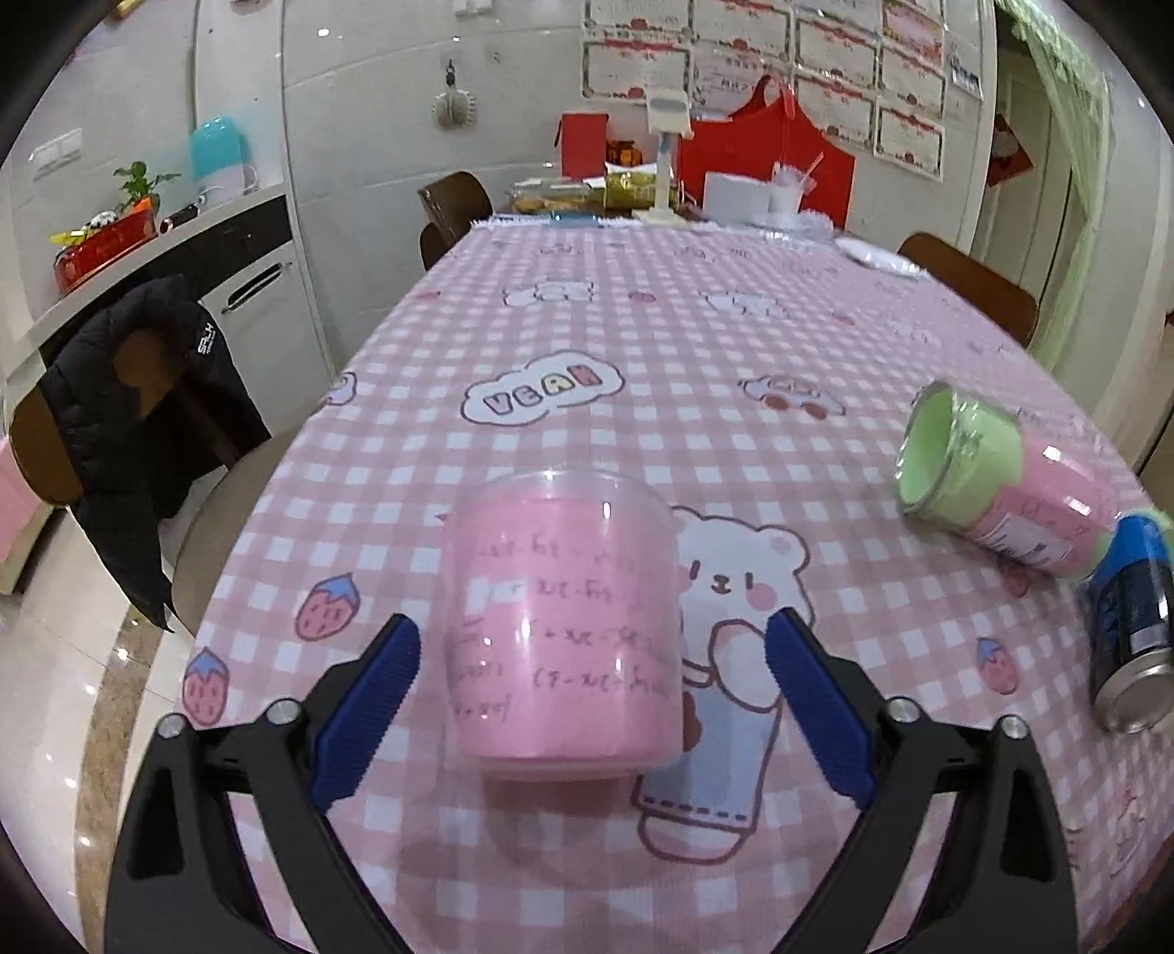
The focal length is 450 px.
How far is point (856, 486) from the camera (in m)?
0.20
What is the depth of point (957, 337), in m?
0.39
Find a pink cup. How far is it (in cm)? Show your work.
Position in the image: (560, 564)
Opposite edges: (444, 630), (679, 619)
Apparent size = sqrt((679 - 444)^2 + (630 - 619)^2) = 235 px
Actual size: about 5.7 cm
Depth = focal length * actual size / apparent size = 450 * 5.7 / 235 = 10.9 cm
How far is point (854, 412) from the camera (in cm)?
25.1
